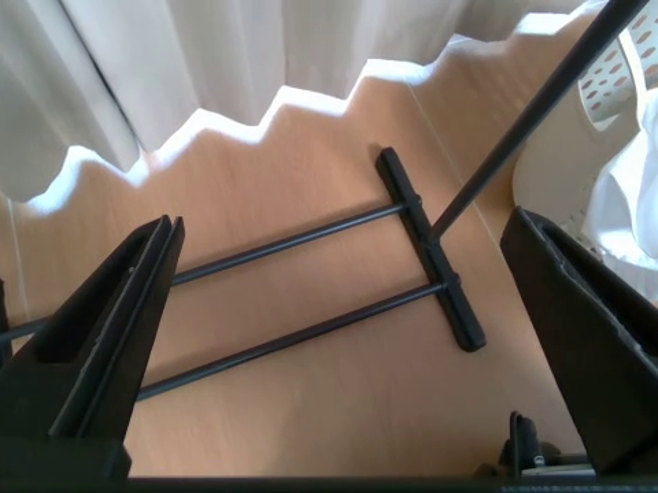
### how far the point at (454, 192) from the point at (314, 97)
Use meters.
0.352 m

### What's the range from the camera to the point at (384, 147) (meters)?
0.927 m

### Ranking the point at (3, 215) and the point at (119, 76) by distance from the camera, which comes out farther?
the point at (3, 215)

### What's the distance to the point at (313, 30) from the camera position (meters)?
0.784 m

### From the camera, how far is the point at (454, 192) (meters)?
0.900 m

